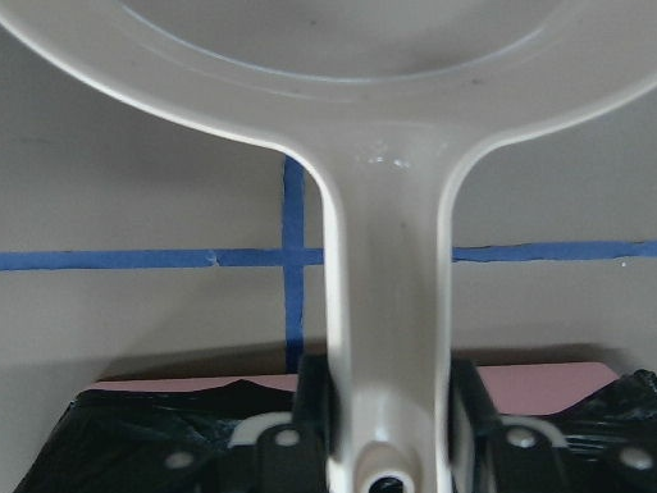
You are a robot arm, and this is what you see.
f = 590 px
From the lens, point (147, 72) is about 15.5cm away.
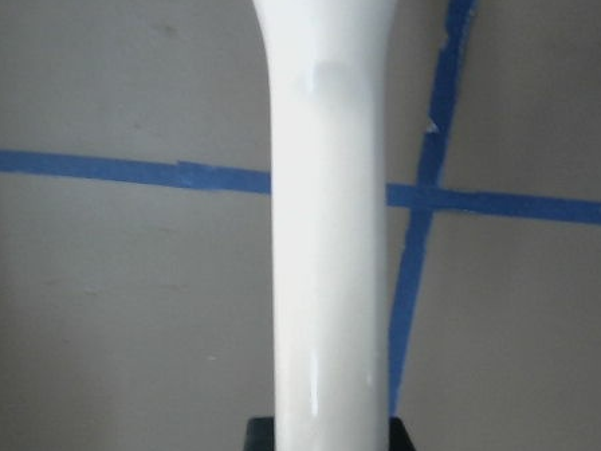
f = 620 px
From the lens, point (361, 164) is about 12.8cm away.
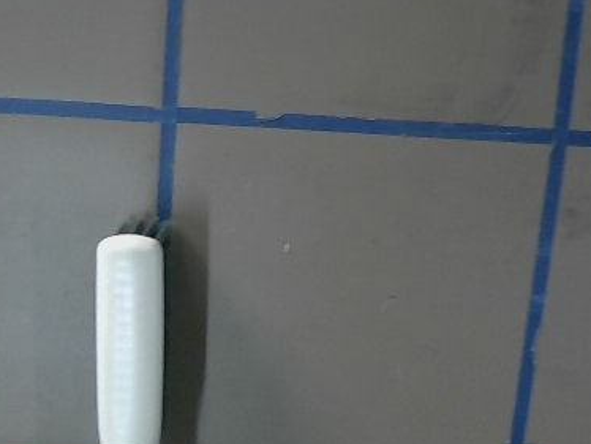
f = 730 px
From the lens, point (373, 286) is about 48.2cm away.
